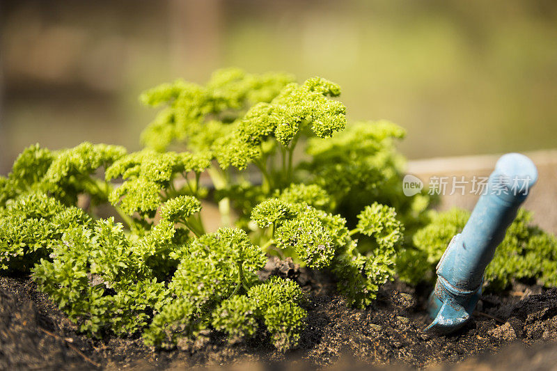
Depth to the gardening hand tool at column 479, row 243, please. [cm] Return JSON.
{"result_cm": 48}
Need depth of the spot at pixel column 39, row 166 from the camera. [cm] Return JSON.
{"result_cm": 58}
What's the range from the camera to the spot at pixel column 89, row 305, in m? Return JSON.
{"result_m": 0.49}
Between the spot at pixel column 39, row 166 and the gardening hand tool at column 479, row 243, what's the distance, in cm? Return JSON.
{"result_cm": 39}
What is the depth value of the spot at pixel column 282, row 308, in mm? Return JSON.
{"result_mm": 491}
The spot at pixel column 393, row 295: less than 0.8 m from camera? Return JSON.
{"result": true}
